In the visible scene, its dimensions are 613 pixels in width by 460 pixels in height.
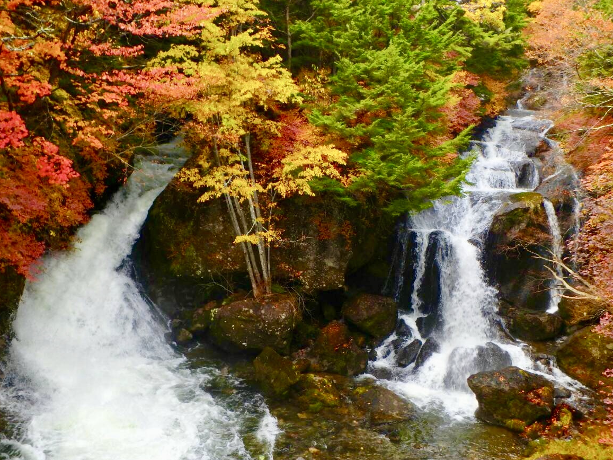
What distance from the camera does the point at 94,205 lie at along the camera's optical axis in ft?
39.7

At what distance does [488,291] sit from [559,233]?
11.2 feet

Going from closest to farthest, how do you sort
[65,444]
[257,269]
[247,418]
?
[65,444] < [247,418] < [257,269]

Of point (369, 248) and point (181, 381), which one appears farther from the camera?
point (369, 248)

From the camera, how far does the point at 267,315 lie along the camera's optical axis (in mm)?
11367

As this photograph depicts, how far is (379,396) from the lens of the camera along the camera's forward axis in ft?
34.1

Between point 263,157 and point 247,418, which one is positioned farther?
point 263,157

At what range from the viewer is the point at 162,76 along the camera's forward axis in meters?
9.81

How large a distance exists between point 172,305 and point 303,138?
682 cm

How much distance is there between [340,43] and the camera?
11.3 meters

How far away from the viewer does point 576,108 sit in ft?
48.3

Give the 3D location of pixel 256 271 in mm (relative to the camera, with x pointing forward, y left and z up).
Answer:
(12178, 1574, -1276)

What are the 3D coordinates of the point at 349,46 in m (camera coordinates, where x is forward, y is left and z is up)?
(11.32, -1.22, 5.24)

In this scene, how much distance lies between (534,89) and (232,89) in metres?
23.8

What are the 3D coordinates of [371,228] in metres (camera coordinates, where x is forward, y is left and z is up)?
(13.55, -2.17, 0.07)

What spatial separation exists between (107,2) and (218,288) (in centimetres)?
840

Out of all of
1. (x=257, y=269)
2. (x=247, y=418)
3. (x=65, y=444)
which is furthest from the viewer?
(x=257, y=269)

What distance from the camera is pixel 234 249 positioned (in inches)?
496

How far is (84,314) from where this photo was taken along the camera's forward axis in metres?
10.8

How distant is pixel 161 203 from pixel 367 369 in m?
8.29

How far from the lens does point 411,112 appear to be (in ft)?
34.1

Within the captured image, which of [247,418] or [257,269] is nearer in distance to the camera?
[247,418]

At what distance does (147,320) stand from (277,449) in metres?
5.93
